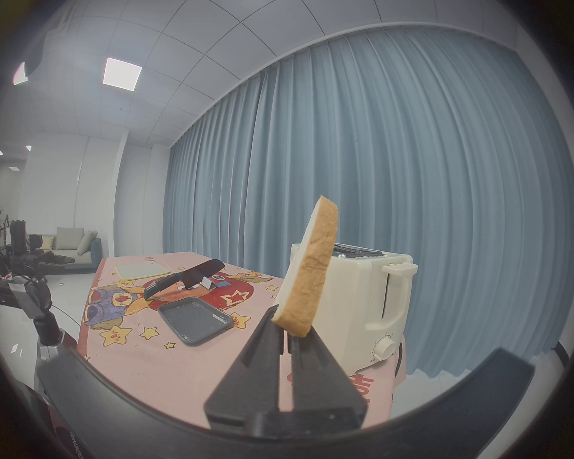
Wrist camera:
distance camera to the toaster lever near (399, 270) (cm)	14
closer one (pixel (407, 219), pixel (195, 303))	pixel (195, 303)
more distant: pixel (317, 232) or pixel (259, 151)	pixel (259, 151)
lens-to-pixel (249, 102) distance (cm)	142
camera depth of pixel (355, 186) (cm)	88
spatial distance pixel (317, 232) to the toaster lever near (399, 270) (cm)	13
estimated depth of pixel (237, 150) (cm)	144
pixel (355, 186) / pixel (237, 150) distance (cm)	121
